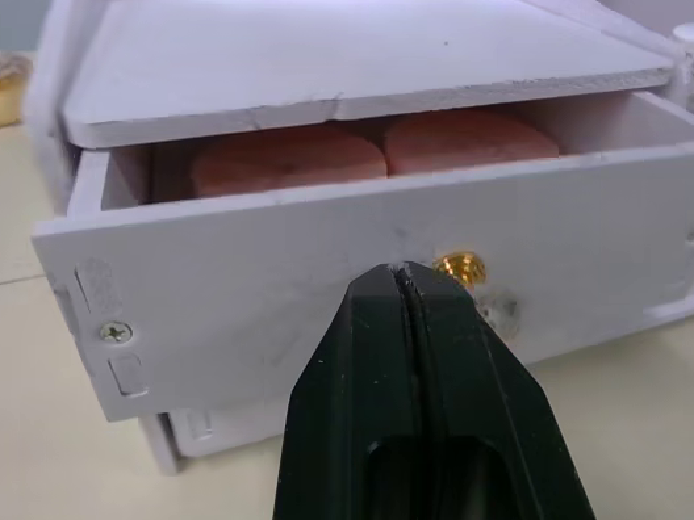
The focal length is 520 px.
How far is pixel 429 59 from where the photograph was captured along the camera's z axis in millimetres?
138

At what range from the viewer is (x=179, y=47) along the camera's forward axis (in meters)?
0.146

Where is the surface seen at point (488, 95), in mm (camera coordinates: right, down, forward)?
(35, -41, 125)

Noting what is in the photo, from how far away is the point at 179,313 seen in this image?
98 mm

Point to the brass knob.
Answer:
[458, 271]

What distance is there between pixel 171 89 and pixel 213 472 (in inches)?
4.76

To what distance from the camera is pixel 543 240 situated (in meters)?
0.112

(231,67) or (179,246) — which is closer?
(179,246)

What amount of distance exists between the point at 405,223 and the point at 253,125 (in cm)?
4.1

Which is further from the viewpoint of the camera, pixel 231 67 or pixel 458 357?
pixel 231 67

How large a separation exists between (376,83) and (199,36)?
0.222ft

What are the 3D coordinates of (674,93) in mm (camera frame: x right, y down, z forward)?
(93, -47, 144)

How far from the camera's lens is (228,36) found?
15.5 centimetres

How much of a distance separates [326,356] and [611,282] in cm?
9.0

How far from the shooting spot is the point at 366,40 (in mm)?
151

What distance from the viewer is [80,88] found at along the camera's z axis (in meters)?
0.120

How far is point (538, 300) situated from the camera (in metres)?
0.123

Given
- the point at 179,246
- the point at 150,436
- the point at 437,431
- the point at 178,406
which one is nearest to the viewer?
the point at 437,431
